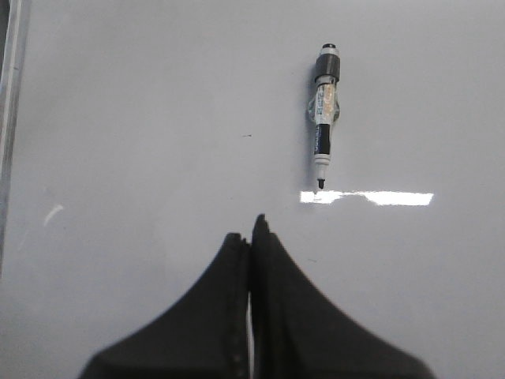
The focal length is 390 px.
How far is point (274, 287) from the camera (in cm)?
8.6
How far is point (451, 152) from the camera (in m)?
0.37
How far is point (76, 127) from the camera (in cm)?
39.2
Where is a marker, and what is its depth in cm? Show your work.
Location: (324, 118)
Edges: (321, 189), (324, 44)
Size in pixels = √((324 - 321)² + (189 - 44)²) = 145 px
Real size ≈ 13.8 cm
Depth = focal length × real size / size in pixels = 390 × 13.8 / 145 = 37.1 cm
